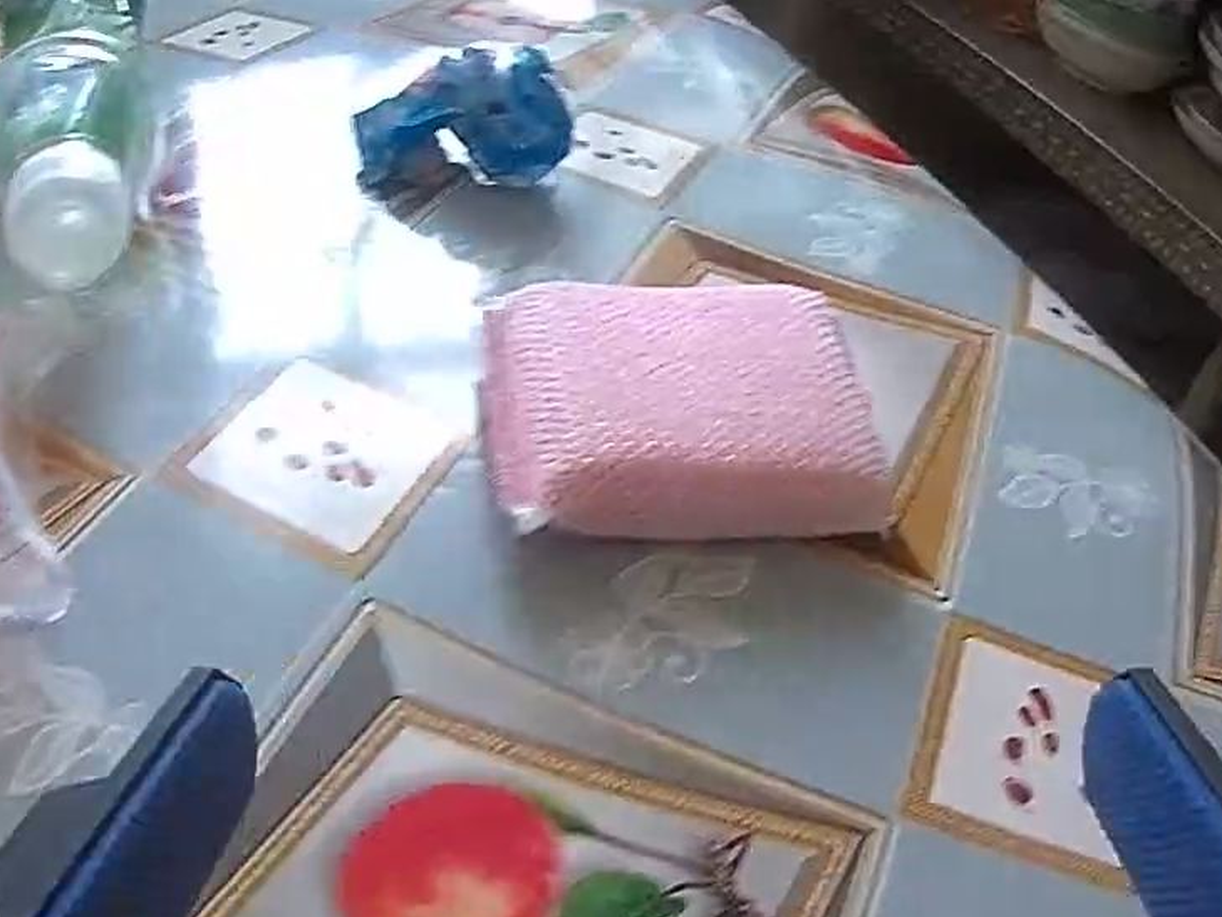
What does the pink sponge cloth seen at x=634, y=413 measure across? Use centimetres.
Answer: The pink sponge cloth seen at x=634, y=413: about 10.7 cm.
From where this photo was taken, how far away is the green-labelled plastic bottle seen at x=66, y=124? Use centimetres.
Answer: Roughly 27.6 cm from the viewpoint.
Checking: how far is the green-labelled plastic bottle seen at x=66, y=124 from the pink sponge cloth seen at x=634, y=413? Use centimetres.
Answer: ~20.0 cm
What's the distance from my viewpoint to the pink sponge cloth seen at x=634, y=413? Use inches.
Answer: It's roughly 10.3 in from the lens.
